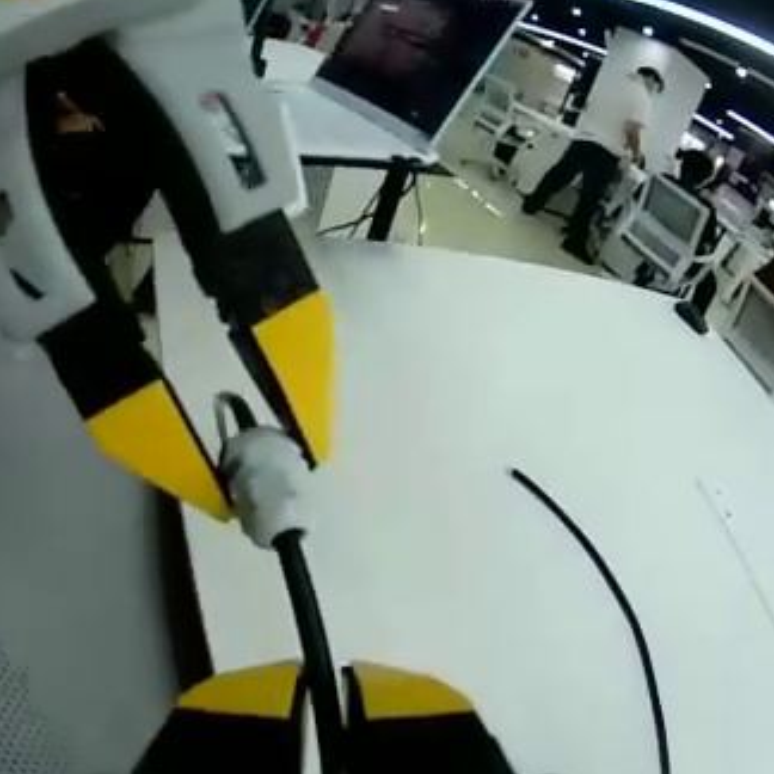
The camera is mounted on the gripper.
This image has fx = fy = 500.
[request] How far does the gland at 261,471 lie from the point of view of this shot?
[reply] 4.7 in
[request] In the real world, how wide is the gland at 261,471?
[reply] 0.8 in
